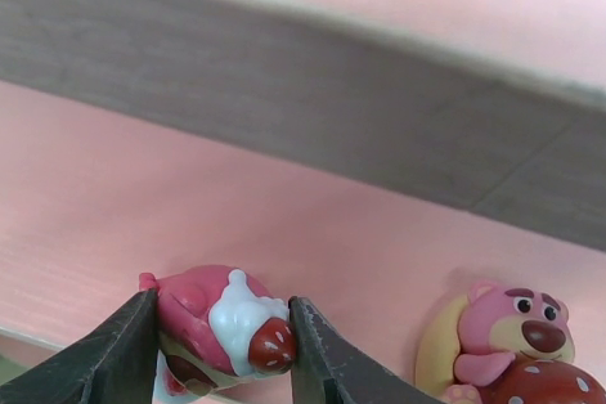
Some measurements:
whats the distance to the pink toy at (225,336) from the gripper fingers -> 28mm
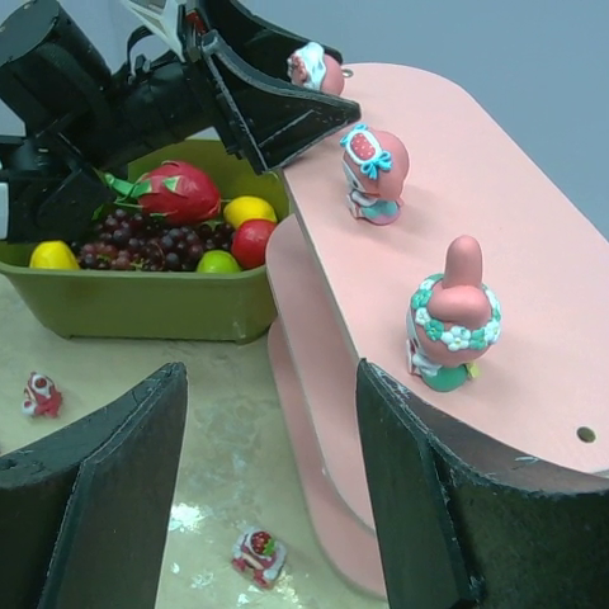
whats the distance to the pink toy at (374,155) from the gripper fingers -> 188mm
